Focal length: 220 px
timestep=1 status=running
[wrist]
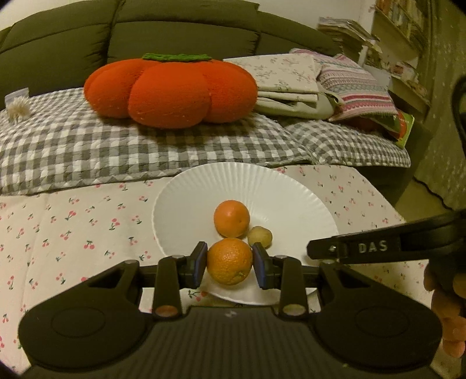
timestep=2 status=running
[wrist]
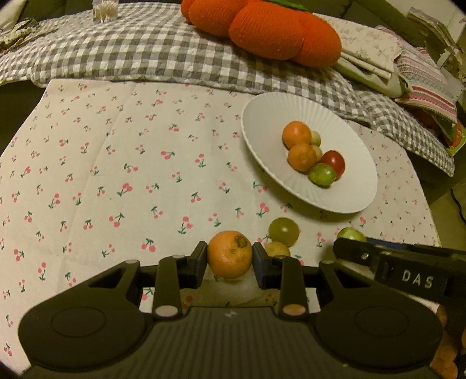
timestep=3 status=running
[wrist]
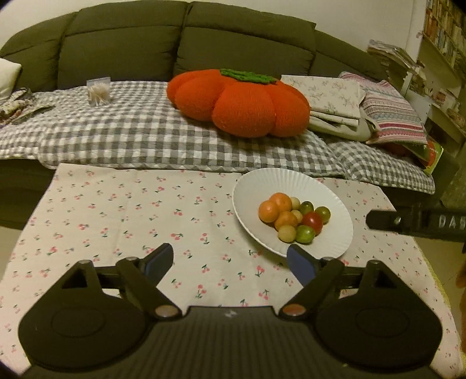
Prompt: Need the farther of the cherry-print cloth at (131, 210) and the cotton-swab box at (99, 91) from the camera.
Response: The cotton-swab box.

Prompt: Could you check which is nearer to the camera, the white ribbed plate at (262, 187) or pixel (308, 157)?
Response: The white ribbed plate at (262, 187).

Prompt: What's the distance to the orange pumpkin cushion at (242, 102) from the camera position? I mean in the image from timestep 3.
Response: 40.4 centimetres.

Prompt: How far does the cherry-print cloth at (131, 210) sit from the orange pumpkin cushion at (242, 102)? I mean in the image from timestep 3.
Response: 28.8 centimetres.

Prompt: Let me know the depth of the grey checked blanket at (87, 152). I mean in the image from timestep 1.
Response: 27.8 centimetres.

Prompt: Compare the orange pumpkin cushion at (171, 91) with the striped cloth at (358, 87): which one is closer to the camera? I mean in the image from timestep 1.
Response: The orange pumpkin cushion.

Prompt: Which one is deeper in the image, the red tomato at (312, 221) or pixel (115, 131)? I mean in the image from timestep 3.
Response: Pixel (115, 131).

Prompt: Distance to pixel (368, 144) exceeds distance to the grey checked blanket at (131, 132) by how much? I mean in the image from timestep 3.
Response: 23.1 centimetres.

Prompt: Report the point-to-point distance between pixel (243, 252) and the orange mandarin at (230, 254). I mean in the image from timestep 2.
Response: 0.9 centimetres.

